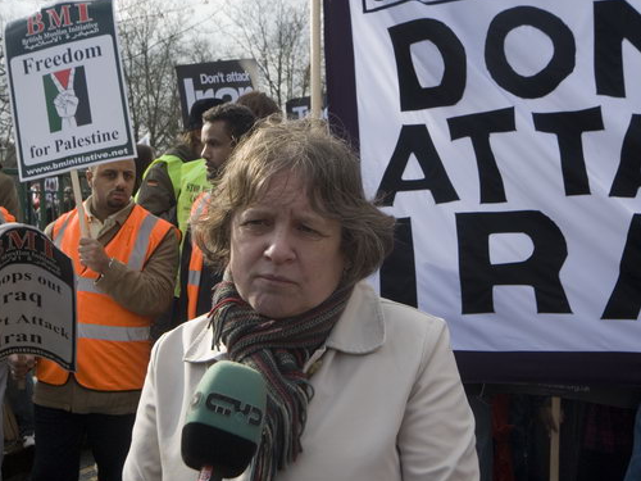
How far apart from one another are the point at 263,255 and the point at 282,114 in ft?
2.05

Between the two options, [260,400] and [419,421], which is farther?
[419,421]

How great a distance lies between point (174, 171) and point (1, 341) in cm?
144

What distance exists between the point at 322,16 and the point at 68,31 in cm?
134

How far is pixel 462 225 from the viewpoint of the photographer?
3033 millimetres

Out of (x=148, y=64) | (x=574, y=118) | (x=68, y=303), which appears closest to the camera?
(x=574, y=118)

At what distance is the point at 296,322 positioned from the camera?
1818mm

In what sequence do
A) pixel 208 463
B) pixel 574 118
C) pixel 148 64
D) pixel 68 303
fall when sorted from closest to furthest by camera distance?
1. pixel 208 463
2. pixel 574 118
3. pixel 68 303
4. pixel 148 64

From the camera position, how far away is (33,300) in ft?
12.5

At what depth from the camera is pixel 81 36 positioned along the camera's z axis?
4031mm

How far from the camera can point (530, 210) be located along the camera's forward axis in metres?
2.96

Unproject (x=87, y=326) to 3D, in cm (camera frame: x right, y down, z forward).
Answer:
(-105, 39, 389)

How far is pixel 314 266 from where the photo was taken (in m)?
1.83

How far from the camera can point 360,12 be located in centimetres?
322

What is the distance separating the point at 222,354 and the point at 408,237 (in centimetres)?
139

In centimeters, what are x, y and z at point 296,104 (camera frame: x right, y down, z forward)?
(-26, -146, 931)

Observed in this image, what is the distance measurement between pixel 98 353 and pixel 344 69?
1.69 metres

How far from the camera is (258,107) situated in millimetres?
4527

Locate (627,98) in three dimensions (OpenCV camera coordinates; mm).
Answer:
(1007, -467, 2853)

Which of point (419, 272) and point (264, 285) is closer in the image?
point (264, 285)

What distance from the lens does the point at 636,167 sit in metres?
2.83

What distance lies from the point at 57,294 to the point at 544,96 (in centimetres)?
222

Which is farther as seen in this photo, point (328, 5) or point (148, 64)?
point (148, 64)
